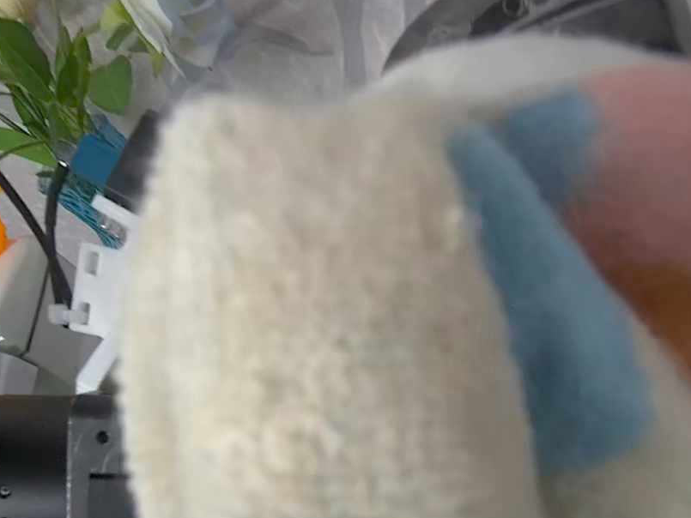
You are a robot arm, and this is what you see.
<question>Estimate depth: pixel 15,442. A rough figure will do.</question>
<answer>17 cm.</answer>
<question>Tell me the distance from the viewpoint to pixel 390,402. A rough figure will do.</question>
<answer>4 cm.</answer>
<question>Distance from camera: which is greater, pixel 245,50 or pixel 39,496?</question>
<answer>Pixel 245,50.</answer>
<question>Looking at this photo, what's the depth of pixel 257,2? A rough figure will do.</question>
<answer>53 cm.</answer>
